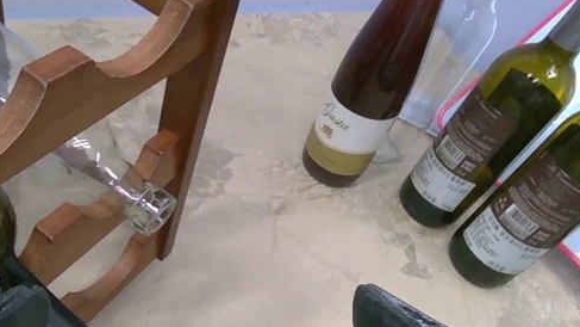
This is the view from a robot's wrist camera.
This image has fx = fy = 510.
Is the gripper located left or right of the white label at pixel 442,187 in the camera view? Answer: left
what move in the camera's directions, left/right, up/down and forward/back, gets the wine bottle at pixel 523,91 to where the white label at pixel 442,187 is? Measure in cm. Answer: 3.2 centimeters left; 7.9 centimeters down; 8.9 centimeters forward
